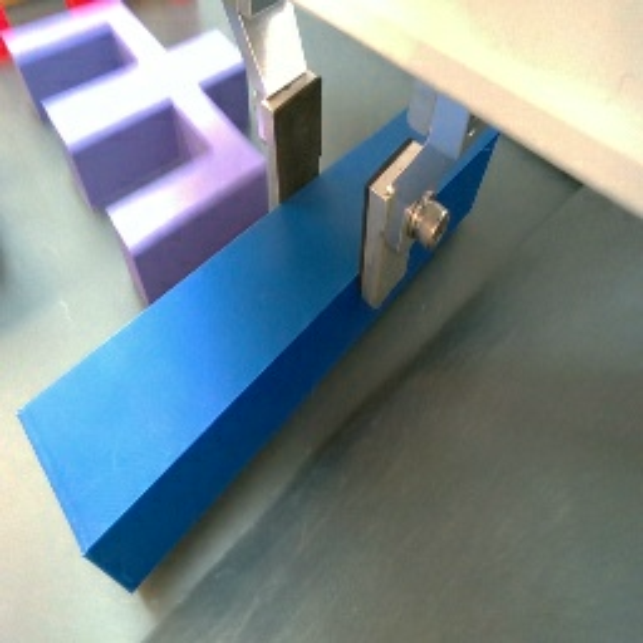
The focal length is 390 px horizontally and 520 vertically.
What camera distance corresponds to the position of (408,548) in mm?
93

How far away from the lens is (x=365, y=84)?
273 millimetres

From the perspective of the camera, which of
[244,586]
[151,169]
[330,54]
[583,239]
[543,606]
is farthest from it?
[330,54]

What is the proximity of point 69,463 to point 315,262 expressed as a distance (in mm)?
80

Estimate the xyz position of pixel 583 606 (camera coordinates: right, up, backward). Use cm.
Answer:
(4.7, -3.7, -6.8)

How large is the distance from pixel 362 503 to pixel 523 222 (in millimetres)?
170

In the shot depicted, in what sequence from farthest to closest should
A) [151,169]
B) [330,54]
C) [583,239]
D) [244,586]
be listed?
[330,54] > [151,169] > [583,239] > [244,586]

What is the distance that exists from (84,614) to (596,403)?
15.7 centimetres

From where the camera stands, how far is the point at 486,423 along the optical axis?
11.2 centimetres

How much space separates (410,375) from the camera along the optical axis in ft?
0.510

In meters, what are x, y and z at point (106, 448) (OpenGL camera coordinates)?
(-0.052, -0.024, -0.097)

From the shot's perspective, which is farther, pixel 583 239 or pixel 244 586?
pixel 583 239

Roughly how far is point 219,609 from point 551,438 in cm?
9.4

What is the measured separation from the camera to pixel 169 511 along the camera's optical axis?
10.5 centimetres

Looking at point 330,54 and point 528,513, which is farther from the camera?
point 330,54

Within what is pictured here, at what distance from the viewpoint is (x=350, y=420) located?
0.158m

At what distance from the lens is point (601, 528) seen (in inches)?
2.99

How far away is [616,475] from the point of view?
8.2 cm

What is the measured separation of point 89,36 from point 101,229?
9.8 centimetres

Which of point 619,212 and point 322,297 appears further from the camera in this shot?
point 619,212

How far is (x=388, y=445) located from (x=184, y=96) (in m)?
0.166

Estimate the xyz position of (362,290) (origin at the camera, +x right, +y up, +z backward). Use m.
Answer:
(0.016, 0.008, -0.129)

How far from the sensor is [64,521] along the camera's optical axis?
5.32 inches
